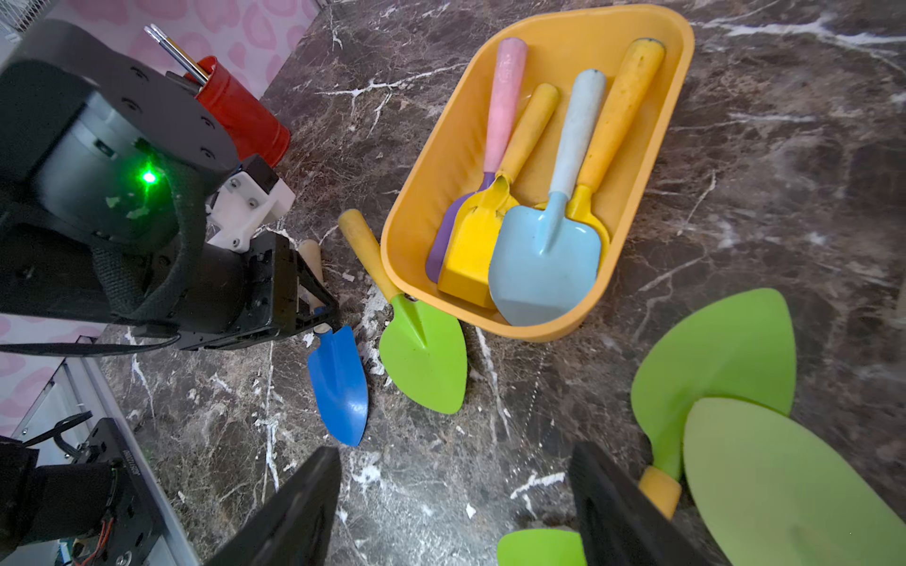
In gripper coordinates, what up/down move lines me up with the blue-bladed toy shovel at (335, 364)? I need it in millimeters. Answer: down 105 mm
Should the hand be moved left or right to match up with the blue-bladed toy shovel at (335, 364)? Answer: left
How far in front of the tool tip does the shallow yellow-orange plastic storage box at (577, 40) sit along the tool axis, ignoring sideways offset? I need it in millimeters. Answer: 256 mm
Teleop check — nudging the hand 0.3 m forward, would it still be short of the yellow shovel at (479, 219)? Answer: nope
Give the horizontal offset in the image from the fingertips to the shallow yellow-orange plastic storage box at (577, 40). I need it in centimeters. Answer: right 10.3 cm
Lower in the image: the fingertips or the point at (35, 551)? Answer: the point at (35, 551)
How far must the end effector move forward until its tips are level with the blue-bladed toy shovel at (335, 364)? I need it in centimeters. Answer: 16.7 cm
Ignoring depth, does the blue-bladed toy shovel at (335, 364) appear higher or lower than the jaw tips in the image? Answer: higher
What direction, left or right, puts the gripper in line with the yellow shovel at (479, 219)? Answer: right
